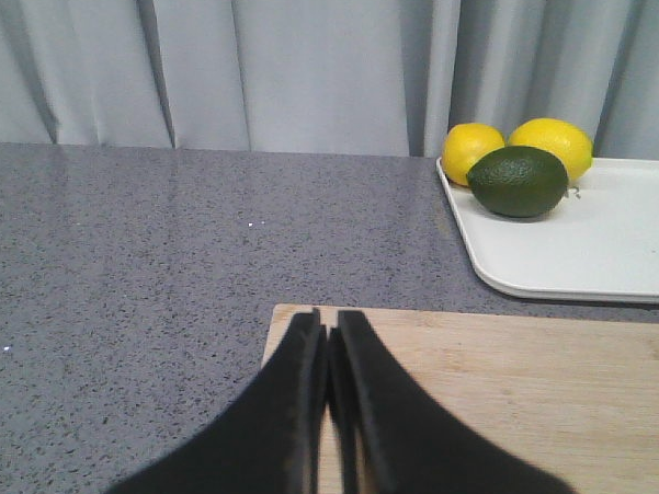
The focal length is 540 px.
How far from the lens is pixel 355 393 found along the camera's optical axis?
0.089m

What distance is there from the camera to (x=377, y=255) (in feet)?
1.454

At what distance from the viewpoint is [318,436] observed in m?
0.095

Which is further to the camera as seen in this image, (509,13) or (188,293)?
(509,13)

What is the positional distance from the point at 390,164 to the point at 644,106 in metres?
0.305

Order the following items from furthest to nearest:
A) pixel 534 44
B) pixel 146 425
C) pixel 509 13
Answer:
pixel 534 44, pixel 509 13, pixel 146 425

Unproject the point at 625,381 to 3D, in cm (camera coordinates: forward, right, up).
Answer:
(30.8, 16.6, -7.5)

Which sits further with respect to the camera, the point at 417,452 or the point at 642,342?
the point at 642,342

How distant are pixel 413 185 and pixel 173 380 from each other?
338 millimetres

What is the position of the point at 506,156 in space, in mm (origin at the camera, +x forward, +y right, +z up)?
(478, 157, 81)

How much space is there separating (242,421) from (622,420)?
0.894 feet

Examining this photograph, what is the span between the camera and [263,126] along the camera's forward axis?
624 mm

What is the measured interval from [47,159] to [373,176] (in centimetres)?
36.3

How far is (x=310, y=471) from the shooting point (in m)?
0.076

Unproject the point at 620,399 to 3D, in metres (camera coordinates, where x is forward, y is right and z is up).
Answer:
(0.297, 0.157, -0.082)

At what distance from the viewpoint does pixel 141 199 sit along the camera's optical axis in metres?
0.519

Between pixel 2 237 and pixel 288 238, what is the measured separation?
9.40 inches

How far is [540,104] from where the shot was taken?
0.647 metres

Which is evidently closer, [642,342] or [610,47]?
[642,342]

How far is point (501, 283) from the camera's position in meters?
0.392

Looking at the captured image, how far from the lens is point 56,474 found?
26.6cm

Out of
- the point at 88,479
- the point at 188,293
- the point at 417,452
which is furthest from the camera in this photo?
the point at 188,293

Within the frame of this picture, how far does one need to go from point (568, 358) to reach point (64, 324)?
1.045 ft
